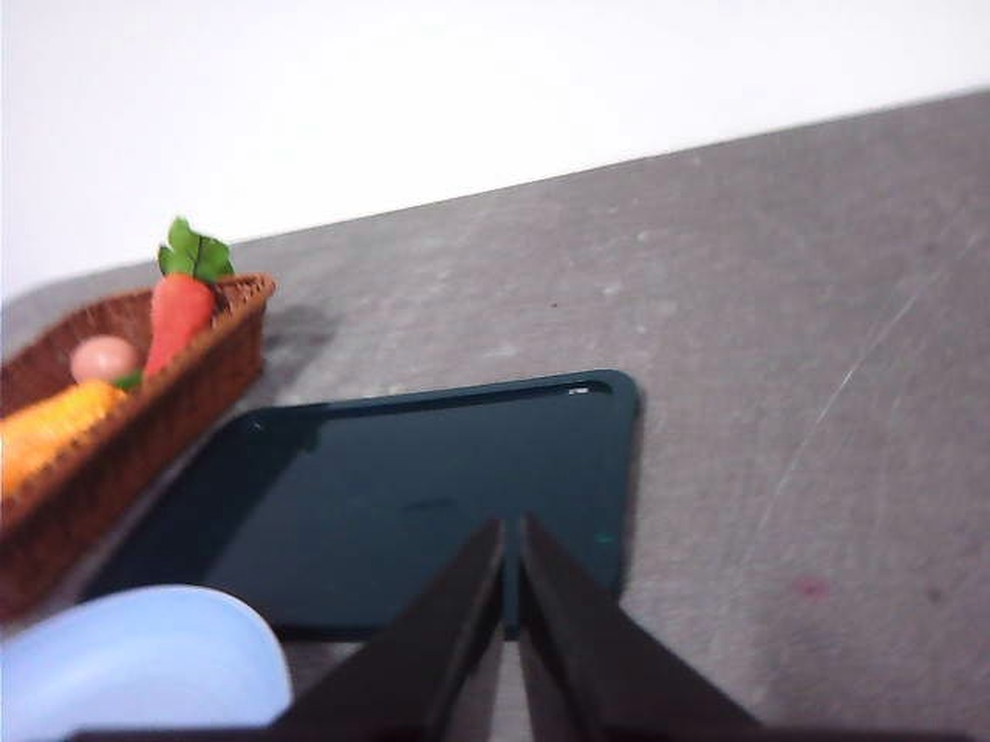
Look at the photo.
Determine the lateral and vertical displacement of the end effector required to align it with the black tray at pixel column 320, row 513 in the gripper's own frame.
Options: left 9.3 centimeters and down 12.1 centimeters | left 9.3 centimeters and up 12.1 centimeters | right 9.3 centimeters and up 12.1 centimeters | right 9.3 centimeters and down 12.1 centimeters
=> left 9.3 centimeters and down 12.1 centimeters
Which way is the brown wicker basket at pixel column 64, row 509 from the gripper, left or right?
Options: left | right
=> left
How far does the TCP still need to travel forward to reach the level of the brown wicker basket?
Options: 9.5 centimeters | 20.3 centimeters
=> 20.3 centimeters
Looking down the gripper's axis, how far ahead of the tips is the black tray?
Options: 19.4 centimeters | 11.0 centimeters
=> 19.4 centimeters
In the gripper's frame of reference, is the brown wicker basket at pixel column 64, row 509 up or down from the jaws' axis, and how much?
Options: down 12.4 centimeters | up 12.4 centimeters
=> down 12.4 centimeters
